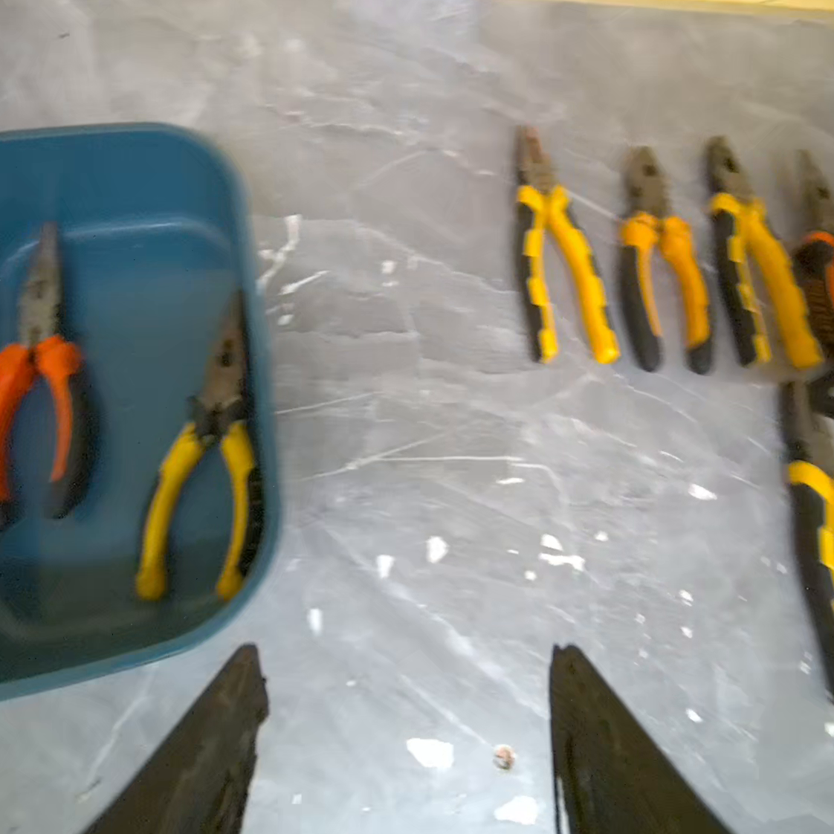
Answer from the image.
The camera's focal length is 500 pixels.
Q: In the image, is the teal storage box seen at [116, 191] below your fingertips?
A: no
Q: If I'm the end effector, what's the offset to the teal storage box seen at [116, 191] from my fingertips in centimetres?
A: 16.2 centimeters to the left, 5.5 centimeters up, 23.9 centimeters forward
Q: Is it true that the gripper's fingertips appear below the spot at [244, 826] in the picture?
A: no
